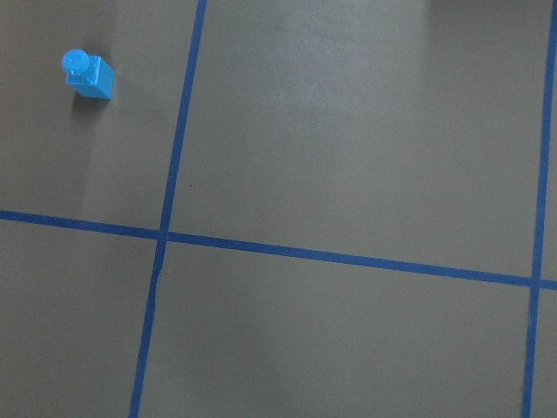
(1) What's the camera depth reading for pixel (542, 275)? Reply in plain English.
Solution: It's 0.43 meters away.
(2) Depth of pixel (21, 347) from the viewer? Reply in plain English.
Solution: I'd estimate 0.41 meters.
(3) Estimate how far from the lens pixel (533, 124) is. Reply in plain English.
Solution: 0.45 meters or so.
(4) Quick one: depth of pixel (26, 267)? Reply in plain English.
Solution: The depth is 0.42 meters.
